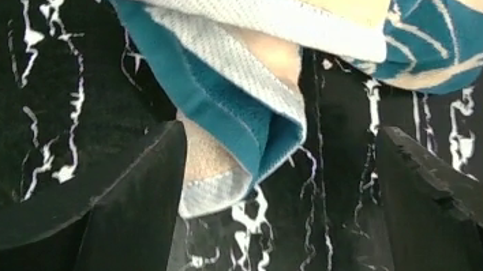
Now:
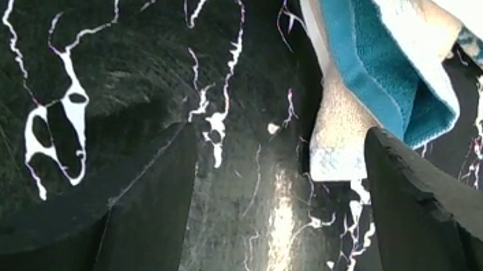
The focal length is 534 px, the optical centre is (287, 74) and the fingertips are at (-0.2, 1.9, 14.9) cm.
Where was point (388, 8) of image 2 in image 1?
[184, 33]
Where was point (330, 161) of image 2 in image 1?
[193, 196]
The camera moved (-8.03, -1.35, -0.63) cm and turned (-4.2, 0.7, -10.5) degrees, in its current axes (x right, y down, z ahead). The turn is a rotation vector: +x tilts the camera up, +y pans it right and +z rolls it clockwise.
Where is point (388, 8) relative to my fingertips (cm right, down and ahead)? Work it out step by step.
Match in image 1: (184, 33)
Lens distortion: small
Without the rotation = (184, 33) rotated by (4.2, -0.7, 10.5) degrees = (189, -26)
Shift in x = 189 − 388 = -199 px
Pixels from centre = 189 − 287 = -98 px
Depth = (focal length × move right − pixels from centre × move ahead) ÷ shift = (534 × (-8.03) − (-98) × (-0.63)) ÷ (-199) = (-4288.02 − 61.74) ÷ (-199) = -4349.76 ÷ (-199) = 21.9 cm
Right of the camera = (x − centre x) × depth ÷ focal length = (388 − 287) × 21.9 ÷ 534 = 4.1 cm
Down from the camera = (y − centre y) × depth ÷ focal length = (8 − 74) × 21.9 ÷ 534 = -2.7 cm
Offset = (right, down, depth) − fingertips = (4.1, -2.7, 21.9) − (-0.2, 1.9, 14.9) = (4.3, -4.6, 7.0) cm
If I closed now, would that point be between the fingertips? no
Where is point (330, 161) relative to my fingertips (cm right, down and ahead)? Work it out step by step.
Match in image 1: (193, 196)
Lens distortion: small
Without the rotation = (193, 196) rotated by (4.2, -0.7, 10.5) degrees = (171, 136)
Shift in x = 171 − 330 = -159 px
Pixels from centre = 171 − 287 = -116 px
Depth = (focal length × move right − pixels from centre × move ahead) ÷ shift = (534 × (-8.03) − (-116) × (-0.63)) ÷ (-159) = (-4288.02 − 73.08) ÷ (-159) = -4361.1 ÷ (-159) = 27.4 cm
Right of the camera = (x − centre x) × depth ÷ focal length = (330 − 287) × 27.4 ÷ 534 = 2.2 cm
Down from the camera = (y − centre y) × depth ÷ focal length = (161 − 74) × 27.4 ÷ 534 = 4.5 cm
Offset = (right, down, depth) − fingertips = (2.2, 4.5, 27.4) − (-0.2, 1.9, 14.9) = (2.4, 2.6, 12.5) cm
If I closed now, would that point be between the fingertips? no
